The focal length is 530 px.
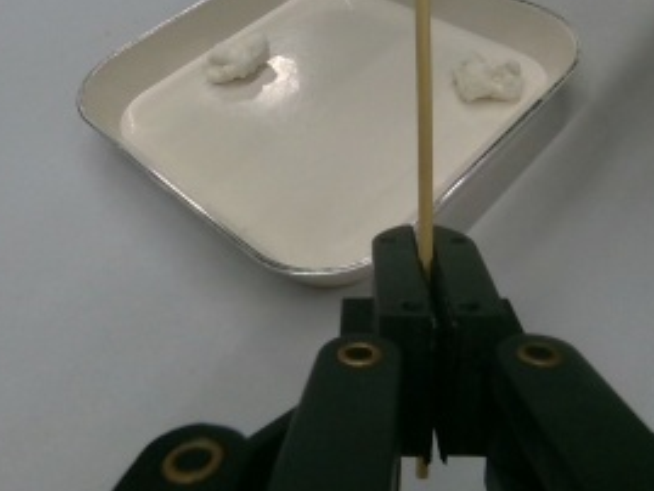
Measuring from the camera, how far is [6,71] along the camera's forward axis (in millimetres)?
255

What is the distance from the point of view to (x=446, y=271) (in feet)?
0.285

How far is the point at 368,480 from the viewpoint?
0.169ft

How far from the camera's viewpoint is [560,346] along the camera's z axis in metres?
0.069

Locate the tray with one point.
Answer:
(531,105)

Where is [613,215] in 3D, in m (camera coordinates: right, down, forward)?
(0.092, -0.010, 0.162)

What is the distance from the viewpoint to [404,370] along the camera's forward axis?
7.7 centimetres

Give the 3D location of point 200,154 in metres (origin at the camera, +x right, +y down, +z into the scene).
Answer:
(-0.047, -0.034, 0.201)

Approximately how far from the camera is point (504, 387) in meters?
0.066

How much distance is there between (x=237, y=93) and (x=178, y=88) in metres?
0.027

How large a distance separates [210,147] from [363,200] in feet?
0.215

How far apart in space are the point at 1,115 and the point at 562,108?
0.763 feet

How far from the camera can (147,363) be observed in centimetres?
15.6

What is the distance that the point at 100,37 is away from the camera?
0.858ft

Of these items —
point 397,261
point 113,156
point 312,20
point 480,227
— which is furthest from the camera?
point 312,20

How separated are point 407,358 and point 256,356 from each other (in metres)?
0.082

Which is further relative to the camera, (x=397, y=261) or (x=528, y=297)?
(x=528, y=297)

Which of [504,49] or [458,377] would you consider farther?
[504,49]
